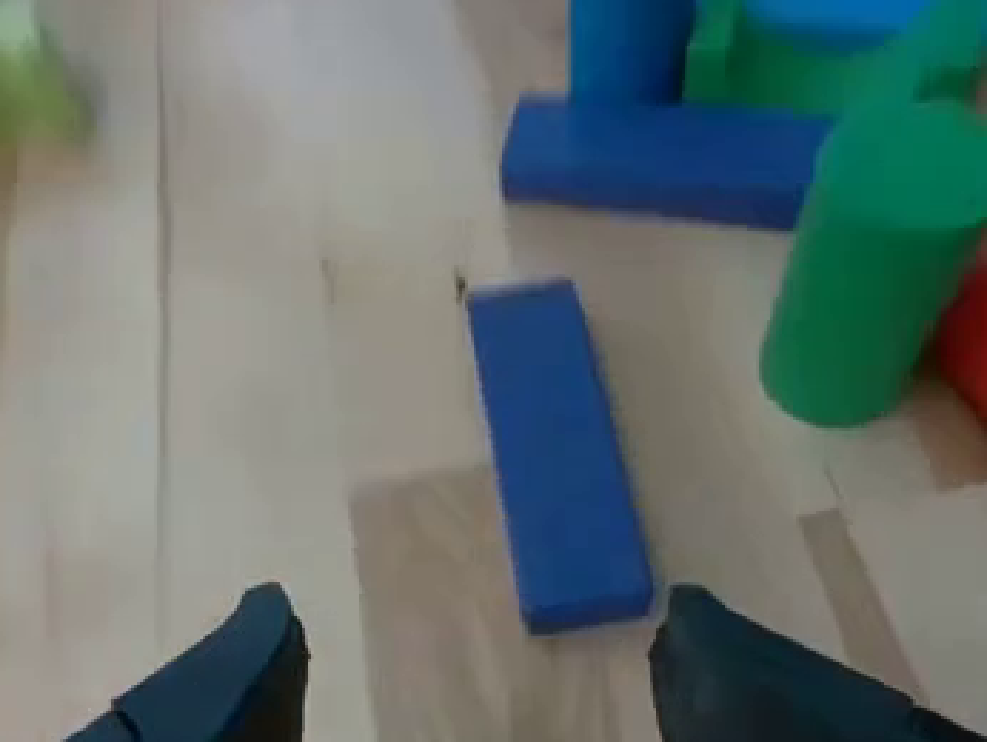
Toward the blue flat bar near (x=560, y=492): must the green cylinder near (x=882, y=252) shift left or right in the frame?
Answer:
left
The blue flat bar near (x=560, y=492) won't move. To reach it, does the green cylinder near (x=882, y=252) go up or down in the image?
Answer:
down
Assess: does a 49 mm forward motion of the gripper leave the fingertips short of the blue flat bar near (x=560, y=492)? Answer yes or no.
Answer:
Yes
